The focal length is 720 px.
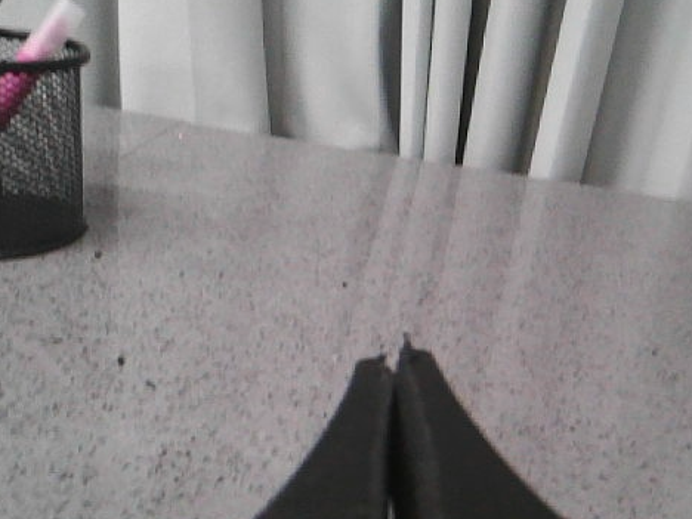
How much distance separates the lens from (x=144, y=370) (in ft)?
0.950

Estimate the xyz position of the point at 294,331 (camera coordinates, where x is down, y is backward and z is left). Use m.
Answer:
(0.032, -0.328, 0.023)

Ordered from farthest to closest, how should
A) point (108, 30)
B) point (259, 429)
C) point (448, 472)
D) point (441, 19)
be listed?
point (108, 30) > point (441, 19) > point (259, 429) > point (448, 472)

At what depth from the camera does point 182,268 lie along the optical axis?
0.375 m

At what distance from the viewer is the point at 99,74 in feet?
2.131

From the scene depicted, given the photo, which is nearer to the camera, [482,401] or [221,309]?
[482,401]

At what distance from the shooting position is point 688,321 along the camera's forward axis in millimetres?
378

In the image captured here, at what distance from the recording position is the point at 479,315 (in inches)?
14.26

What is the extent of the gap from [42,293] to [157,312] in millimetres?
52

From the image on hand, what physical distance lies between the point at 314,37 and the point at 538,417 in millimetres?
435

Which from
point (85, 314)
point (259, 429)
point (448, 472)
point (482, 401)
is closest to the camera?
point (448, 472)

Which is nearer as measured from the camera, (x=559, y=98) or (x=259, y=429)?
(x=259, y=429)

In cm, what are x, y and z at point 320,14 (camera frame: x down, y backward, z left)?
(-21.1, -61.5, 2.2)

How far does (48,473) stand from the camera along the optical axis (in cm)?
23.6

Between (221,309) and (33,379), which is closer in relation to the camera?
(33,379)

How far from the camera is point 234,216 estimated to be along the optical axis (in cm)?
44.6

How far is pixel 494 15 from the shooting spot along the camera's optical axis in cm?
58.6

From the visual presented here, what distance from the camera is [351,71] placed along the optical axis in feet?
2.066

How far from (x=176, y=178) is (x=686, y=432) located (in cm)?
35.0

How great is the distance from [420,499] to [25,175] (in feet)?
1.115

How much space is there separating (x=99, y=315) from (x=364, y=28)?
0.383 meters

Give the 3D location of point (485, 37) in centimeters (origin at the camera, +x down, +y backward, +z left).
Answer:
(-18.7, -59.6, -11.8)

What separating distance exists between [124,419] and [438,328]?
14.7 centimetres
